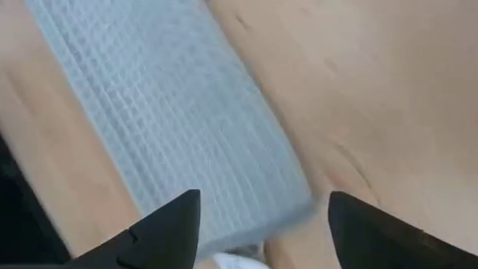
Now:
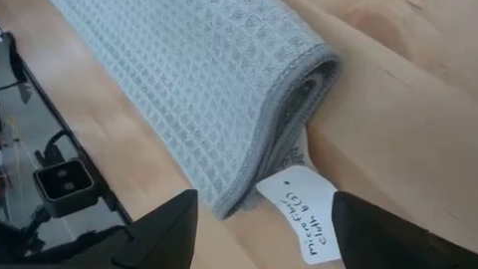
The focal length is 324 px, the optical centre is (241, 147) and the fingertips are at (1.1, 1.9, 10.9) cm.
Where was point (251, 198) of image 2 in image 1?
[204, 260]
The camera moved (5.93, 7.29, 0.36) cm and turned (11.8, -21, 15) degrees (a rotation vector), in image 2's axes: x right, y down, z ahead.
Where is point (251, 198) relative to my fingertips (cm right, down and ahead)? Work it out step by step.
In image 1: (204, 260)
Lens distortion: small
Corrected for the turn = (204, 260) rotated by (-11.8, 21, -15) degrees = (372, 339)
Disparity in y = 339 - 198 = 141 px
Pixels from centre = 339 - 147 = 192 px
Depth = (focal length · move down - pixels from centre · move ahead) / disparity = (324 · 7.29 - 192 · 0.36) / 141 = (2361.96 - 69.12) / 141 = 2292.84 / 141 = 16.3 cm
Right of the camera = (x - centre x) · depth / focal length = (251 - 241) · 16.3 / 324 = 0.5 cm
Down from the camera = (y - centre y) · depth / focal length = (198 - 147) · 16.3 / 324 = 2.6 cm
Offset = (right, down, depth) - fingertips = (0.5, 2.6, 16.3) - (1.1, 1.9, 10.9) = (-0.6, 0.7, 5.4) cm
Would closing now pinch that exact spot? no
